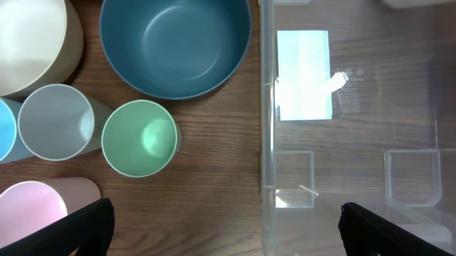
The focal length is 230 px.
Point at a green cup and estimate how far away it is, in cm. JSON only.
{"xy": [141, 138], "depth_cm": 30.6}
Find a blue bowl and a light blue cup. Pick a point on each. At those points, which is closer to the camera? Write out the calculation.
Blue bowl: pixel (174, 41), depth ≈ 31.6 cm
Light blue cup: pixel (15, 152), depth ≈ 23.5 cm
Comparison: 23.5 < 31.6
Closer to the camera: light blue cup
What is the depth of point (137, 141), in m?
0.297
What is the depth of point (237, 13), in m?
0.278
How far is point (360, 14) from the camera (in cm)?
31.9
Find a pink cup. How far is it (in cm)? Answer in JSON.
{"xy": [37, 202], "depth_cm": 26.8}
